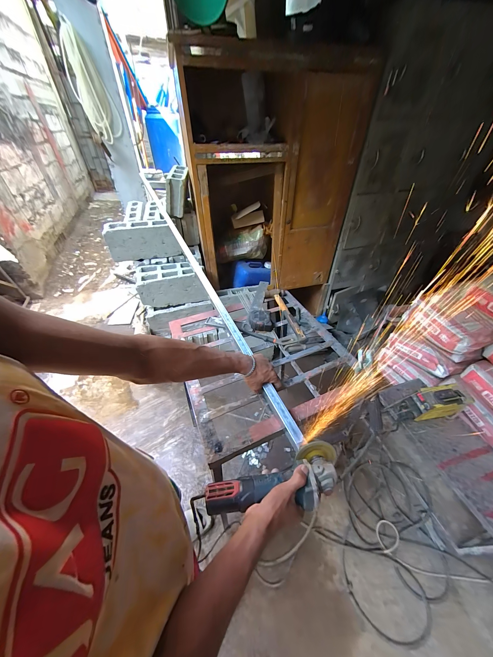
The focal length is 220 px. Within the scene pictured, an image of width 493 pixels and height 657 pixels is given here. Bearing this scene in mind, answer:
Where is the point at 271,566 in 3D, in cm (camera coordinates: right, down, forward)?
(11.1, 104.8, 97.7)

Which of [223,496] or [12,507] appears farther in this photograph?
[223,496]

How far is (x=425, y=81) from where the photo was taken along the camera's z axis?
111.4 cm

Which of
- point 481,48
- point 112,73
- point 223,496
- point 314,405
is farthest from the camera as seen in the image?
point 112,73

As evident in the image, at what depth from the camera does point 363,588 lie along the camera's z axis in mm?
942

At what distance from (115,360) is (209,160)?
1.136 meters

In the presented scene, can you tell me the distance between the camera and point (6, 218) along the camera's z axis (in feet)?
6.283

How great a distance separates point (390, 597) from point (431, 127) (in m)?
2.322

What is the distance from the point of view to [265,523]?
36.7 cm

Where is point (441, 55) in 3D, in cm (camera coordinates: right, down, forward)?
(92.4, -129.3, 105.1)

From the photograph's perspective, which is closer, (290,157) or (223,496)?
(223,496)

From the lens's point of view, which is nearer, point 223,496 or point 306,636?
point 223,496

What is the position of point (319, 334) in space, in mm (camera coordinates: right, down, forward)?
(271, 23, 824)

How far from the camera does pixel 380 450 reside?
4.245ft

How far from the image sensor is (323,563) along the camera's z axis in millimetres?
995

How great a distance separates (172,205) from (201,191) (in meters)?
0.196

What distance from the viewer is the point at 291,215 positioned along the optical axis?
137.3cm

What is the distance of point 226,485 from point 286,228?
1391mm

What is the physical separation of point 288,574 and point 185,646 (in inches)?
40.97

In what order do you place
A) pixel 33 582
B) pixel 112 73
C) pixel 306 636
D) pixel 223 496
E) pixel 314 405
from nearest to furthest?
pixel 33 582, pixel 223 496, pixel 314 405, pixel 306 636, pixel 112 73

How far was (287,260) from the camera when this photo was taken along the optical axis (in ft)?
5.283

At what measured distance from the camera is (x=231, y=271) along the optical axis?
1719 mm

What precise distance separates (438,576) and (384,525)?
23.5 centimetres
